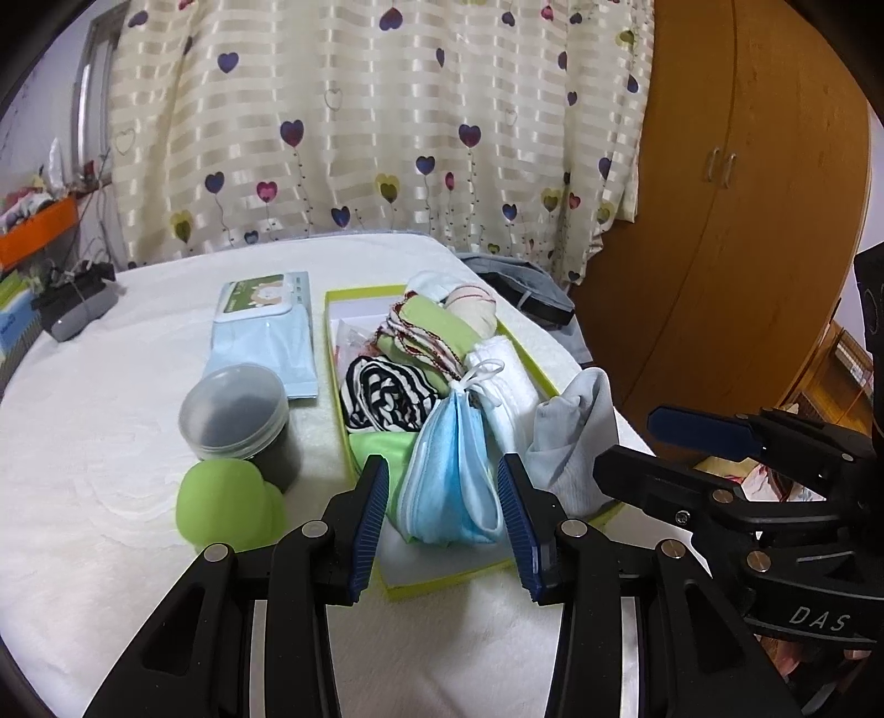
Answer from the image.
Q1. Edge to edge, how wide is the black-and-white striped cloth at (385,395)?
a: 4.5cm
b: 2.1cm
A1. a

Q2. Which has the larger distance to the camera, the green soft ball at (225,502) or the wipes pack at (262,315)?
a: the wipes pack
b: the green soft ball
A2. a

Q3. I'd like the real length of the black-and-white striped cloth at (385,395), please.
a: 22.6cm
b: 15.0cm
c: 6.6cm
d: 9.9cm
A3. c

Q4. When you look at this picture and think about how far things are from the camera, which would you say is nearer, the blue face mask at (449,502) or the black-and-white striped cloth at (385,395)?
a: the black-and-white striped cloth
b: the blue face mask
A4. b

